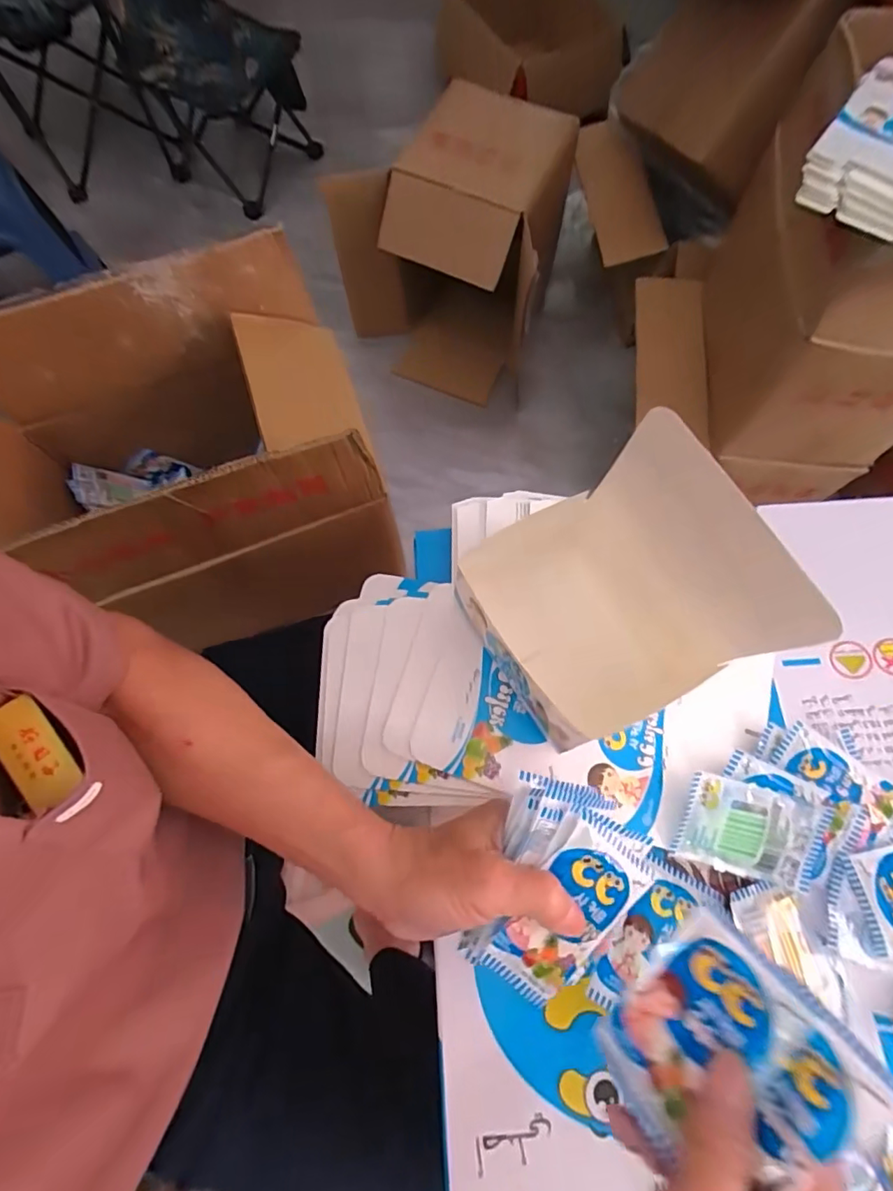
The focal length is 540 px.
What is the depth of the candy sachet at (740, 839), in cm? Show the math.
Edges: (683, 817), (822, 859)
True span ≈ 10.5 cm
Apparent span = √((822 - 683)² + (859 - 817)²) = 145 px
Depth = focal length × true span / apparent span = 540 × 10.5 / 145 = 39.1 cm
